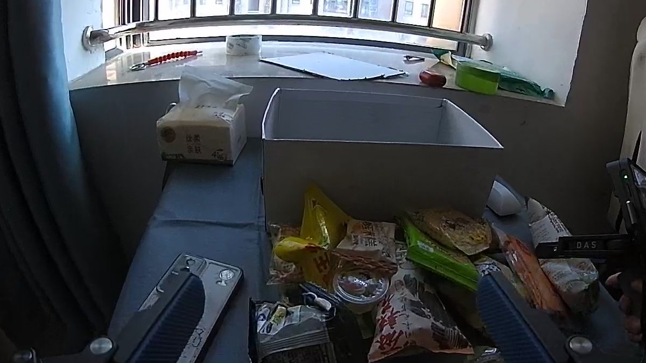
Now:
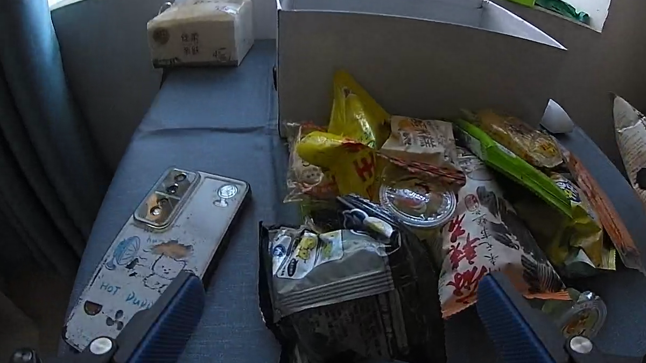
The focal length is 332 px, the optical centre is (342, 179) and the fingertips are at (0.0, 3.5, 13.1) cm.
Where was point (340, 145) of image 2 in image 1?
[304, 248]
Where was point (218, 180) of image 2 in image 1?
[219, 266]
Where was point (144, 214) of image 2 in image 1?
[163, 288]
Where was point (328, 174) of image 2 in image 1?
[297, 266]
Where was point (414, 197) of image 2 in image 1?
[357, 283]
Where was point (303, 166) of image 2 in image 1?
[280, 260]
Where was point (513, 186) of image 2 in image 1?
[431, 273]
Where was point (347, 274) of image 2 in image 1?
[301, 332]
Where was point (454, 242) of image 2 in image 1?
[383, 314]
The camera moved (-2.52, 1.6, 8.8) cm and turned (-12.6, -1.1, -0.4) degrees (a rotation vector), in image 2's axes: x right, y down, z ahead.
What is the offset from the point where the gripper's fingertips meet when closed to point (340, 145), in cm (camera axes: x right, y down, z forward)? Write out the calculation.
Same point in image 1: (304, 248)
Lens distortion: small
Corrected for the turn = (304, 248) rotated by (12.6, 1.1, 0.4) degrees = (311, 174)
Disparity in x = 311 - 340 = -29 px
Pixels from centre = 311 - 342 = -31 px
Depth = (focal length * move right - pixels from centre * move ahead) / disparity = (332 * (-2.52) - (-31) * 8.8) / (-29) = (-836.64 - (-272.8)) / (-29) = -563.84 / (-29) = 19.4 cm
Right of the camera = (x - centre x) * depth / focal length = (340 - 342) * 19.4 / 332 = -0.1 cm
Down from the camera = (y - centre y) * depth / focal length = (145 - 179) * 19.4 / 332 = -2.0 cm
Offset = (right, down, depth) - fingertips = (-0.1, -2.0, 19.4) - (0.0, 3.5, 13.1) = (-0.1, -5.5, 6.3) cm
Between the fingers? no
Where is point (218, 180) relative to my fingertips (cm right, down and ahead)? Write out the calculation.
Same point in image 1: (219, 266)
Lens distortion: too large to triangulate
Depth by eye: about 23.8 cm
Right of the camera: about -9.3 cm
Down from the camera: about 0.1 cm
Offset = (right, down, depth) - fingertips = (-9.3, 0.1, 23.8) - (0.0, 3.5, 13.1) = (-9.3, -3.4, 10.7) cm
Between the fingers? no
